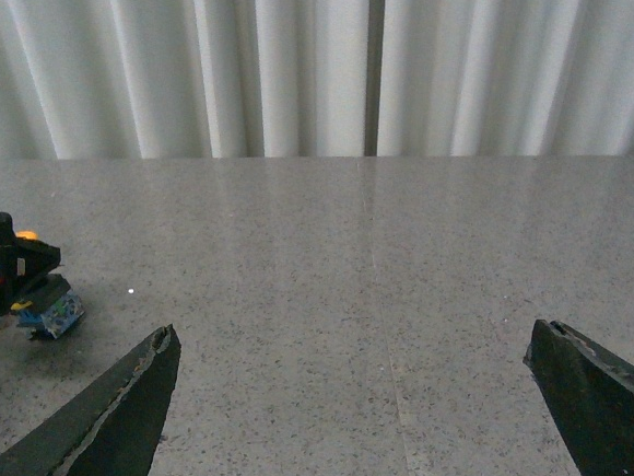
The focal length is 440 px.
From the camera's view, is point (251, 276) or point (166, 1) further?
point (166, 1)

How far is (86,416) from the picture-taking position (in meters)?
0.068

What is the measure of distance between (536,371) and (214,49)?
0.632 m

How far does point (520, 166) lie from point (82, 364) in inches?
23.91

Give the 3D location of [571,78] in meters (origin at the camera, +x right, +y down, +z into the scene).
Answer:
(0.382, -0.240, 0.658)

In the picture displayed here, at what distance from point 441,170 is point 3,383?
21.91 inches

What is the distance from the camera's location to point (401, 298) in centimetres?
37.7

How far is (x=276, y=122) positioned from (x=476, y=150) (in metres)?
0.320

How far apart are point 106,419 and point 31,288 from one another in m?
0.290

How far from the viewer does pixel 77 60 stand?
2.131ft

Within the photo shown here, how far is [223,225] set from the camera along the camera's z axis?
0.489m

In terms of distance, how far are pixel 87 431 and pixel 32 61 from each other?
73.2 centimetres

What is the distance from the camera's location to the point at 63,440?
0.064 m

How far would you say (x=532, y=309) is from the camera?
36.4cm

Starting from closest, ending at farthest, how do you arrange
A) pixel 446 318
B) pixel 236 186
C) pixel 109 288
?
pixel 446 318, pixel 109 288, pixel 236 186

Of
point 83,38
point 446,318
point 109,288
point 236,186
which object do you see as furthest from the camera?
point 83,38

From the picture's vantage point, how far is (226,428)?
26.5 centimetres

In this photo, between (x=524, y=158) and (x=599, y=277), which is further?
(x=524, y=158)

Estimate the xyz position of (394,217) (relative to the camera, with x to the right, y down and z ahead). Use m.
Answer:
(0.089, -0.024, 0.507)

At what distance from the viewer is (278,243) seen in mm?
456

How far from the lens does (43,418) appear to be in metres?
0.269

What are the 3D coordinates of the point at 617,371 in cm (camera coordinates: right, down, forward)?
(5.4, 2.4, 7.9)

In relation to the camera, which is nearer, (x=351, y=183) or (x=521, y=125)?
(x=351, y=183)
